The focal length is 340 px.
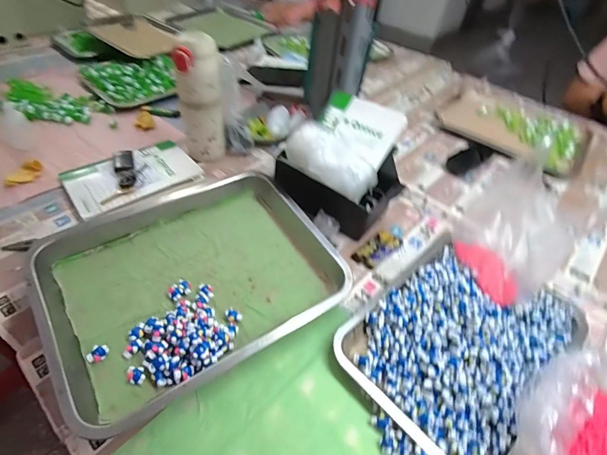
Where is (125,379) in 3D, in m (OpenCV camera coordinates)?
(-0.197, 0.169, 0.364)

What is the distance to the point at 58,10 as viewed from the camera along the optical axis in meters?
1.09

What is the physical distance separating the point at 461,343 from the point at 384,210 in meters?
0.25

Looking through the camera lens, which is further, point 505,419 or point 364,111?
point 364,111

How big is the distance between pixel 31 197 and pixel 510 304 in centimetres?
71.8

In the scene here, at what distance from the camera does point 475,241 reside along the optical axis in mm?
522

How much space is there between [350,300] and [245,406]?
19.4 centimetres

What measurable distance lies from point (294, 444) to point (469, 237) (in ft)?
1.24

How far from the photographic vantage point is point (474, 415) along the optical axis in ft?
1.20

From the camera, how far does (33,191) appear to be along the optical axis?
1.784ft

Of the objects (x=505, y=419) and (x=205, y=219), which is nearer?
(x=505, y=419)

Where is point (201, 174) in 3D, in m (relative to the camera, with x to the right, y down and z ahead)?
(-0.180, -0.093, 0.592)

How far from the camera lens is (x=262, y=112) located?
0.77m

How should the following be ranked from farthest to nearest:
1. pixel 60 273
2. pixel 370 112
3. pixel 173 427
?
pixel 370 112
pixel 60 273
pixel 173 427

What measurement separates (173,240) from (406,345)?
1.130 ft

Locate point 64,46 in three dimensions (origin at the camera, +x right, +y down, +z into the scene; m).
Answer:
(-0.674, -0.509, 0.934)

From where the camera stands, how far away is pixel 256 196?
1.834ft

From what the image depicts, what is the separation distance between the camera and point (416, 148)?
0.77 m

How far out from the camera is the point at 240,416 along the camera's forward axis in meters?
0.36

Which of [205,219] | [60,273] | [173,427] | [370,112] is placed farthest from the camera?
[370,112]

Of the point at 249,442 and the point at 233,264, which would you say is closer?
the point at 249,442

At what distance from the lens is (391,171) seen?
0.57 meters

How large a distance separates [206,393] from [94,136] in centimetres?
57.9
